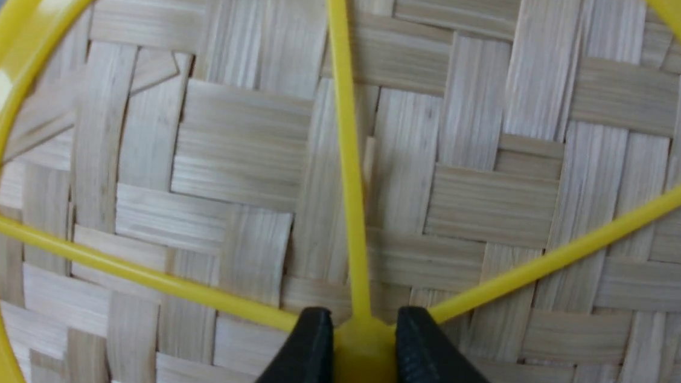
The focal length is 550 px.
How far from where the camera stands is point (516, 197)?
0.367ft

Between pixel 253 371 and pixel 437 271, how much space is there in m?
0.045

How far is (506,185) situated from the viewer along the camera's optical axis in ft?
0.367

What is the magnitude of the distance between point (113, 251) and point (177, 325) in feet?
0.070

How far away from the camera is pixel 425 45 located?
0.111 m

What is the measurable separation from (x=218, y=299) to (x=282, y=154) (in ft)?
0.109

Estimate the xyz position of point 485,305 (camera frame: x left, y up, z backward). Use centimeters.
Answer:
(-3.0, -2.4, -11.6)

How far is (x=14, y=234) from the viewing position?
0.398 feet

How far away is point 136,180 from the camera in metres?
0.115

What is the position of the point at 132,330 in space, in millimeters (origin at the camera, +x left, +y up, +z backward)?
(46, -31, -120)

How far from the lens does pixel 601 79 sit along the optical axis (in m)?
0.111

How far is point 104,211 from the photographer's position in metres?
0.117

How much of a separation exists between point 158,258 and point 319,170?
0.130 feet

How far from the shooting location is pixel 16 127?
0.399ft

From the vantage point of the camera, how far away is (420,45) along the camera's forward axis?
0.364 feet

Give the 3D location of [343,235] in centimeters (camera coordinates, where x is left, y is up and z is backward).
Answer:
(-0.1, -0.9, -11.3)

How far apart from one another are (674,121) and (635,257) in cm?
2.9
